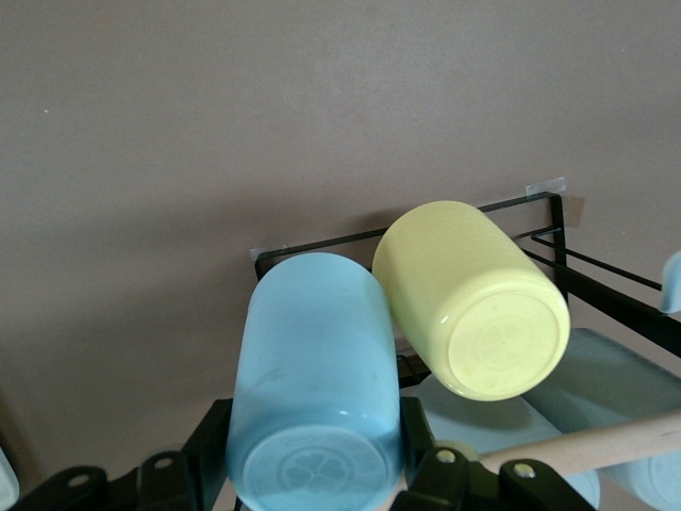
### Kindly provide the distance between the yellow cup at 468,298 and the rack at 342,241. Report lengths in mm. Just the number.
165

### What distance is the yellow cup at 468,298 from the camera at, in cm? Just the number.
14.7

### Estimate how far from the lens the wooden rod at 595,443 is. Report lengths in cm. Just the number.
15.4

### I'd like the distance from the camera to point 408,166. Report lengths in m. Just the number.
0.294

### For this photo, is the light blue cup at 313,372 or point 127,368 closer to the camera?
light blue cup at 313,372

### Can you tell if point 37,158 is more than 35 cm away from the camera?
no

